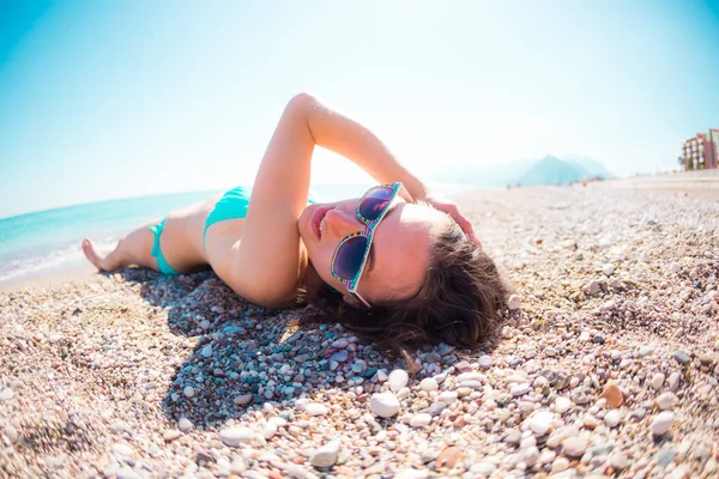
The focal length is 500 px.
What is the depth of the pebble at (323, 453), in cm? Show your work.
Edges: (310, 463), (341, 444)
Real size ≈ 3.0 cm
Apparent size = √((341 − 310)² + (463 − 444)²) = 36 px
Distance from the camera = focal length × real size ÷ apparent size = 500 × 3.0 ÷ 36 = 41.7 cm
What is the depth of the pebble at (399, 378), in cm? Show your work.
Edges: (397, 368), (397, 391)
Real size ≈ 2.4 cm
Apparent size = 391 − 368 = 23 px
Distance from the camera = focal length × real size ÷ apparent size = 500 × 2.4 ÷ 23 = 52.2 cm
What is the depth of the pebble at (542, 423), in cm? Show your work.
Edges: (527, 423), (553, 423)
Real size ≈ 2.2 cm
Apparent size = 553 − 527 = 26 px
Distance from the camera = focal length × real size ÷ apparent size = 500 × 2.2 ÷ 26 = 42.3 cm
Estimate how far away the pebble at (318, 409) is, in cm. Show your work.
Edges: (304, 409), (328, 409)
Real size ≈ 2.3 cm
Apparent size = 328 − 304 = 24 px
Distance from the camera = focal length × real size ÷ apparent size = 500 × 2.3 ÷ 24 = 47.9 cm
